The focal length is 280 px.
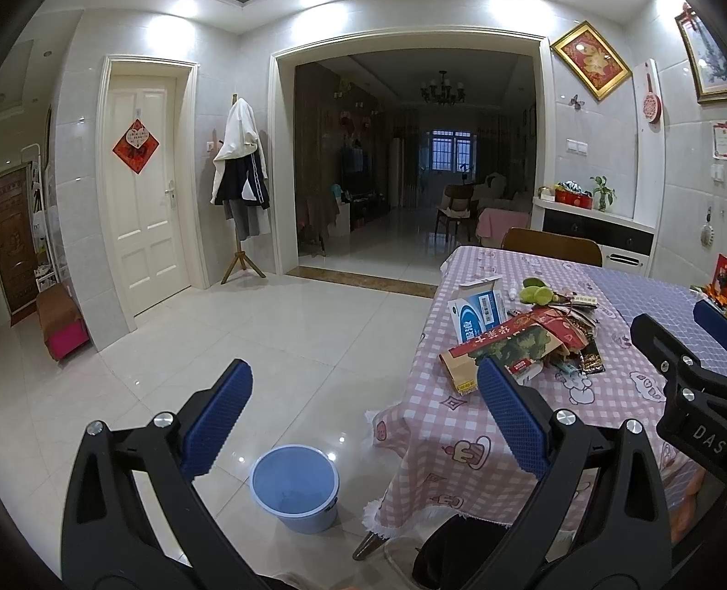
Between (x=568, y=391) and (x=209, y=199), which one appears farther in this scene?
(x=209, y=199)

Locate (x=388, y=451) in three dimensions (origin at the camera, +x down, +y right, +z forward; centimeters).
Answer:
(23.1, 3.6, 37.3)

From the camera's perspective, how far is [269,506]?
0.61 metres

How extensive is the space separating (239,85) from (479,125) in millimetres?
4769

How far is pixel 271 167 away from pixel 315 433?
2162 mm

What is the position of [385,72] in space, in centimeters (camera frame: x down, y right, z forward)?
(-352.5, 34.2, 347.8)

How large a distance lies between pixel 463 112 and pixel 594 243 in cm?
538.8

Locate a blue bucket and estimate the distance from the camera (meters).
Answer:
(294, 488), 0.758 meters

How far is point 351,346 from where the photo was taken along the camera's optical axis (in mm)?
1651

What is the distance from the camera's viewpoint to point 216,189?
1957 millimetres

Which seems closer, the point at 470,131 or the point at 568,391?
the point at 568,391

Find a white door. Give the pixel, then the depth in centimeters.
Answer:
[142, 190], 169.9 centimeters

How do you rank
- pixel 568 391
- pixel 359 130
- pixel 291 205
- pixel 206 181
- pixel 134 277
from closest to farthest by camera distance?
1. pixel 568 391
2. pixel 134 277
3. pixel 206 181
4. pixel 291 205
5. pixel 359 130

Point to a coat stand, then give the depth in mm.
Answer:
(239,257), 2552 mm

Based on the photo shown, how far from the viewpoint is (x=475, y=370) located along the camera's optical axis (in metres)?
0.34

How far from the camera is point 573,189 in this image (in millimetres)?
1331

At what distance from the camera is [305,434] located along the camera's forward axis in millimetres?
1056

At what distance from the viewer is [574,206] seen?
4.269 ft

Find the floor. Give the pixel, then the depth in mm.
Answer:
[289,328], 1825 mm

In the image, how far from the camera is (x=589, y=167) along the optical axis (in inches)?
53.35

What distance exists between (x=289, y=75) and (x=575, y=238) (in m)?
2.69
